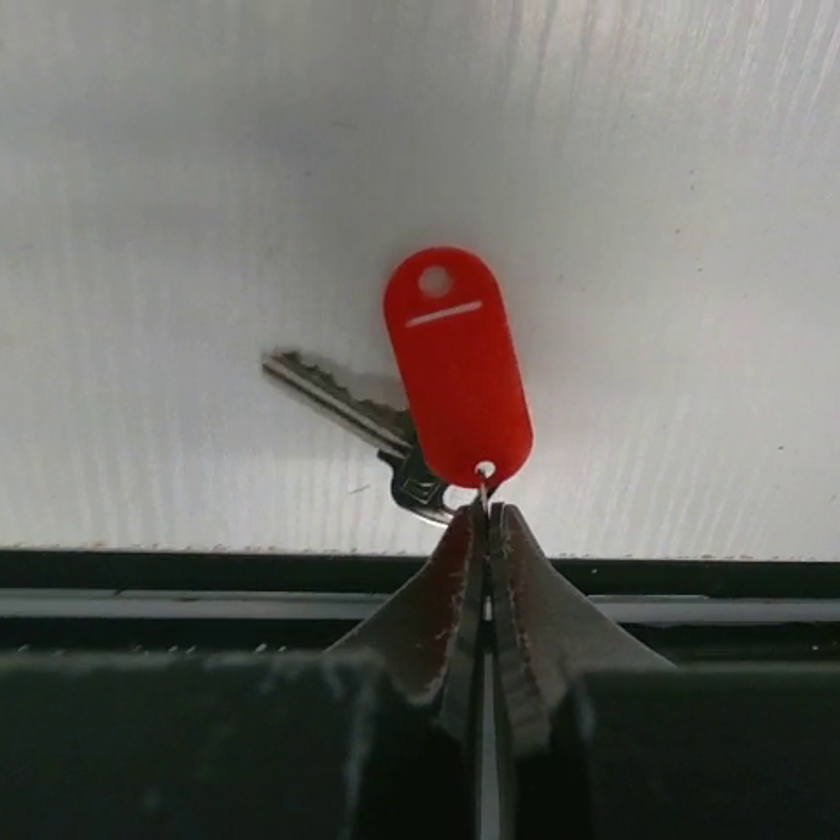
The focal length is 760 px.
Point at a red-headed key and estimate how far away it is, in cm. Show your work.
Location: (445, 301)
Edges: (403, 383), (515, 355)
Span in the image = √((515 − 403)² + (383 − 355)²) = 115 px
Actual span ≈ 2.2 cm
Distance from the camera = focal length × actual span / span in the image = 760 × 2.2 / 115 = 14.5 cm
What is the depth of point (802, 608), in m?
0.22
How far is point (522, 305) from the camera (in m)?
0.15
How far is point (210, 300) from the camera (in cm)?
13.8
